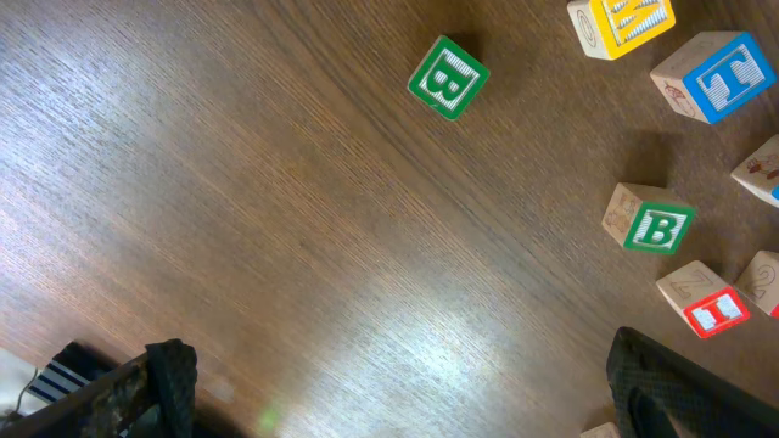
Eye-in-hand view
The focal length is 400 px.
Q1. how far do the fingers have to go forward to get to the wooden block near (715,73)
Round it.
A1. 5 inches

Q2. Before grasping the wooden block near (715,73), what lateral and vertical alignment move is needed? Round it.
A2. right by 6 inches; up by 2 inches

